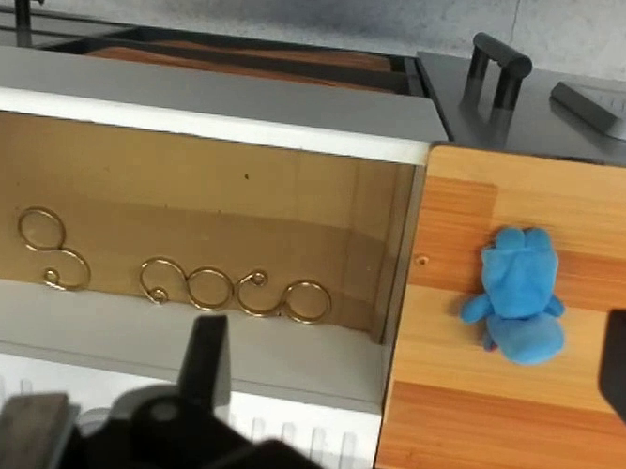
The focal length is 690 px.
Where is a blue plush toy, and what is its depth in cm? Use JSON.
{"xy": [516, 306], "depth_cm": 30.9}
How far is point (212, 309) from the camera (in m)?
0.52
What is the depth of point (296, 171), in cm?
47.3
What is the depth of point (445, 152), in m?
0.35
